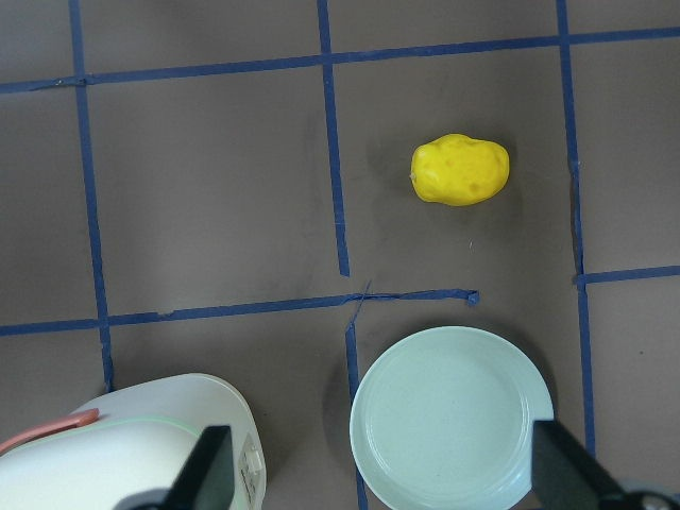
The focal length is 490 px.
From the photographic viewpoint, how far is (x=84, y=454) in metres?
0.323

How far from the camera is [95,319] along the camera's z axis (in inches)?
19.34

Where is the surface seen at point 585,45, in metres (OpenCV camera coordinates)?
(0.238, -0.205, 0.485)

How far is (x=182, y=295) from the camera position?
492 millimetres

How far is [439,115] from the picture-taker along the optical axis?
487 millimetres

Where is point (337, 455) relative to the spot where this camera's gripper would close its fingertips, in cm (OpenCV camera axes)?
(-2.0, 14.8, 34.3)

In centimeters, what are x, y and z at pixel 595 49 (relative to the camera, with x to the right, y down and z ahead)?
(24.7, -20.1, 48.5)

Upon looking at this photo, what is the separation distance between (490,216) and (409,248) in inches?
3.42

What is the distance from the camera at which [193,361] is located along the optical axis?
0.495 meters

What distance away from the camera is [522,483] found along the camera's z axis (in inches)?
19.16

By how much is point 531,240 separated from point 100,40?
0.470 meters

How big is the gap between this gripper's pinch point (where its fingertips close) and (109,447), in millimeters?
244

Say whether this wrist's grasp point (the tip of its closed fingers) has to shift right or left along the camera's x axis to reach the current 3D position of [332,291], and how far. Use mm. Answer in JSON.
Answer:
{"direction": "left", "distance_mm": 25}

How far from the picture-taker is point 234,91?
1.584 ft

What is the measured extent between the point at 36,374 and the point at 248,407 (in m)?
0.221

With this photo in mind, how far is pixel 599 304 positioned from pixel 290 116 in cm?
36.4

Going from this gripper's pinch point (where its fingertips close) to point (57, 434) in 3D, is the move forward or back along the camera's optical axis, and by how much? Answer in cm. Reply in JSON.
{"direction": "forward", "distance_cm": 18.7}

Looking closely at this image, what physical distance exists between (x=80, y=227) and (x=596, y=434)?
56.3 centimetres

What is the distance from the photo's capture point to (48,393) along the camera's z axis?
49.4 centimetres

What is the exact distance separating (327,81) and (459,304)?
25.8cm

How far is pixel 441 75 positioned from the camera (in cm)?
48.5

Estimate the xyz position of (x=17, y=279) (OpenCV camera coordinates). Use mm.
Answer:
(-328, 28, 488)
